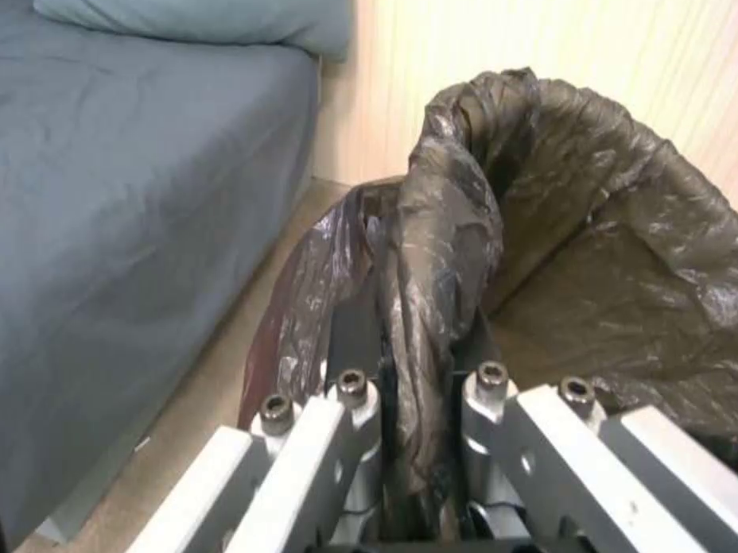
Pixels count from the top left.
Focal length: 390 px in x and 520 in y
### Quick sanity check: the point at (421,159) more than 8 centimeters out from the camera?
Yes.

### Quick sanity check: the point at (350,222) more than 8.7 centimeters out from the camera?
Yes.

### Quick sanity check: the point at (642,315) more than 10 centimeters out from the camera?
Yes.

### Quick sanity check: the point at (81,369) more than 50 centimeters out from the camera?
No.

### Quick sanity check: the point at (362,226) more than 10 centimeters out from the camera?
Yes.

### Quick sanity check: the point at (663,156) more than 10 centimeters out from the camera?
Yes.

